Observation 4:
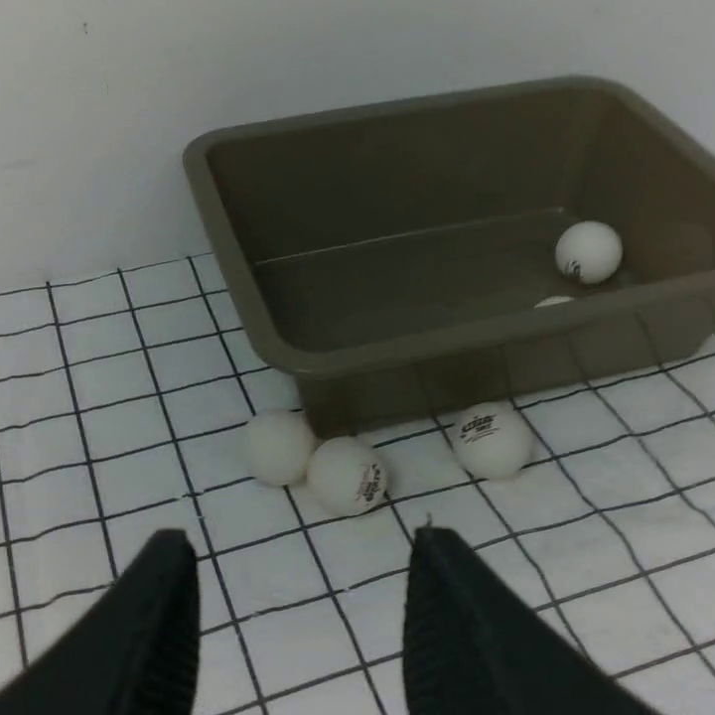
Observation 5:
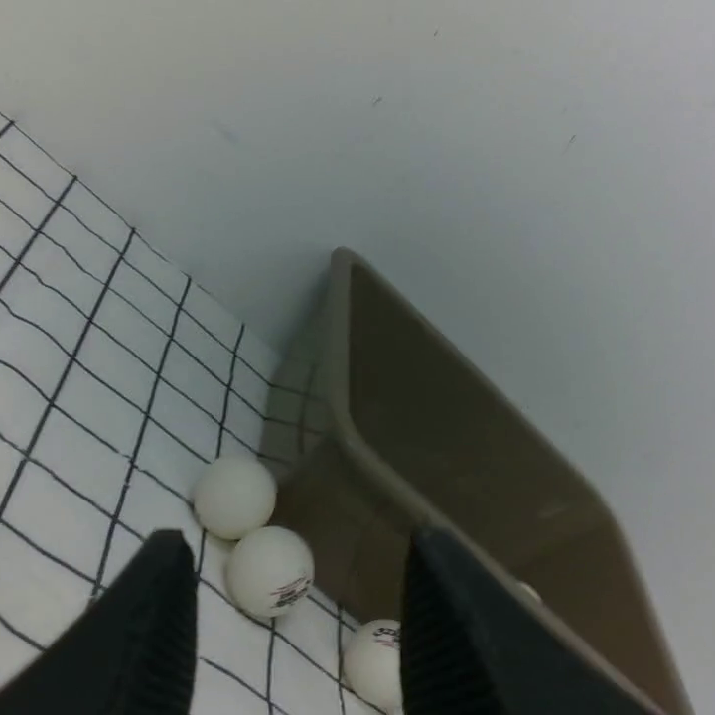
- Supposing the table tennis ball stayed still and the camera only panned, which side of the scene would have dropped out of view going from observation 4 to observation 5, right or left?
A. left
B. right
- A
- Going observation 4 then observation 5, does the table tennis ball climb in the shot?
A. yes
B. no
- B
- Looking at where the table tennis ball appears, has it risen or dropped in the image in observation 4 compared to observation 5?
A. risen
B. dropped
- A
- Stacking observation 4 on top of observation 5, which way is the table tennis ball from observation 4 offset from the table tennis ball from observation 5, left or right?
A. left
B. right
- B
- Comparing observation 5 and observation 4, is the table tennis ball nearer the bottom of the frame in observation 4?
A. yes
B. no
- B
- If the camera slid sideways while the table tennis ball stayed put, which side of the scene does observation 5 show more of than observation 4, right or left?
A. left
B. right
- B
